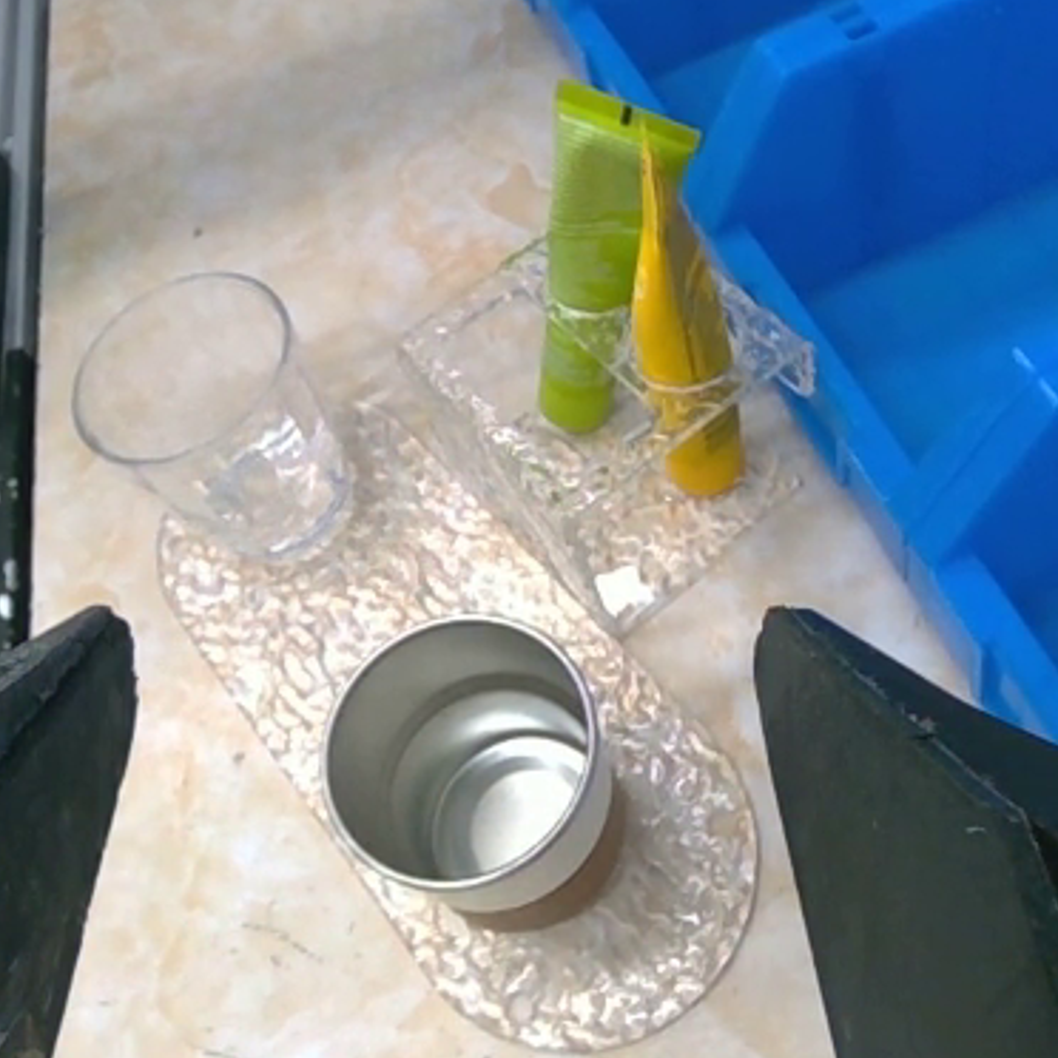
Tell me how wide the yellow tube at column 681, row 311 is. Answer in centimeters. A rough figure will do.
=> about 3 cm
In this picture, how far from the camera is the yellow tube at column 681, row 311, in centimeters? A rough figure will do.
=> about 37 cm
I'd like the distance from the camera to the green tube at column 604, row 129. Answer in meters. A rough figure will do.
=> about 0.36 m
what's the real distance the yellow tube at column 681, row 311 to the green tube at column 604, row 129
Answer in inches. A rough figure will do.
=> about 2 in
